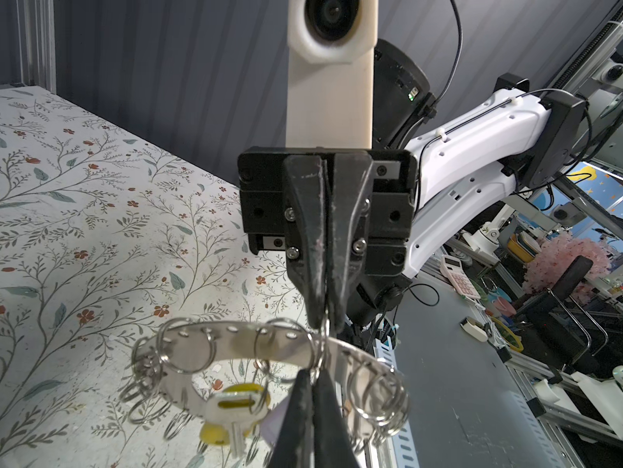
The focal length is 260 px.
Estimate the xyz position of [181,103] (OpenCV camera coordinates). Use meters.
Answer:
(-0.303, -0.283, 0.609)

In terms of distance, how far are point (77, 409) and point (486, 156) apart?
484mm

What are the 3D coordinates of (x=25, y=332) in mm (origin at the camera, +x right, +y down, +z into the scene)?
(-286, 91, 261)

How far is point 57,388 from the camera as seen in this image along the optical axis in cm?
24.3

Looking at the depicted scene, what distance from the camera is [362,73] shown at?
0.127 m

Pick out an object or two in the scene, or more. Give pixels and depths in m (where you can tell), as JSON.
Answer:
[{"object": "grey keyring", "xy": [228, 344]}, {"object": "floral table", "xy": [38, 226], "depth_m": 0.341}]

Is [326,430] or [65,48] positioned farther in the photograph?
[65,48]

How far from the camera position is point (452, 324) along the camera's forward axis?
0.676 m

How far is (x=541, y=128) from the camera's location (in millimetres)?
304

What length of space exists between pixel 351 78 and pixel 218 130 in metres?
0.588

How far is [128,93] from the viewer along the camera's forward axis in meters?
0.602

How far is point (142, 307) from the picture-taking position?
33.4cm

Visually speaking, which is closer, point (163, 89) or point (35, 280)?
point (35, 280)

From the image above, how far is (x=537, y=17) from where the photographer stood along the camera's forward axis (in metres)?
0.515

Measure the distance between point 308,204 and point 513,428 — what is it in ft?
2.174

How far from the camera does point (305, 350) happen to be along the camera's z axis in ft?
0.307

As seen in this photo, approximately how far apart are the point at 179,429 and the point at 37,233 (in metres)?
0.295

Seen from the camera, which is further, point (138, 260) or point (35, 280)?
point (138, 260)
